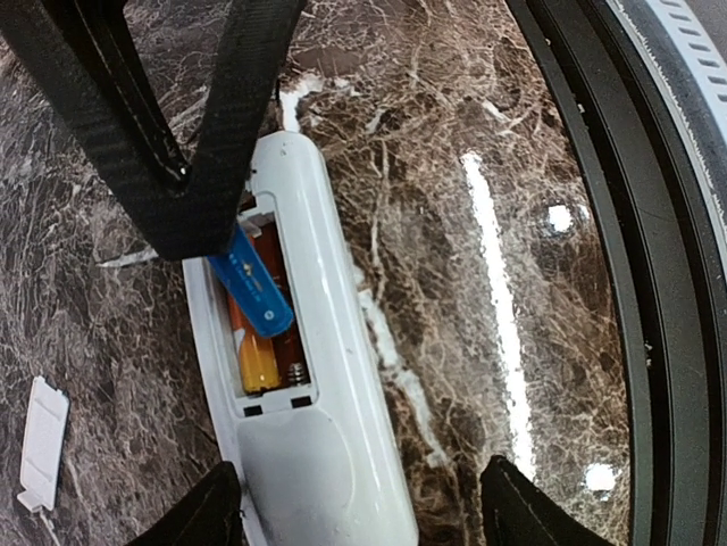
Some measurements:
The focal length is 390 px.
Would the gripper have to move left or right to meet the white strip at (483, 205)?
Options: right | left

right

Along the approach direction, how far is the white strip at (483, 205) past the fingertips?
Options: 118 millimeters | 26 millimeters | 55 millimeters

55 millimeters

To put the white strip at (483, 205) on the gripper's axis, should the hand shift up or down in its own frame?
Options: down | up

up

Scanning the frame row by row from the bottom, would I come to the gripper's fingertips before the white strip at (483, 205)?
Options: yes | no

yes

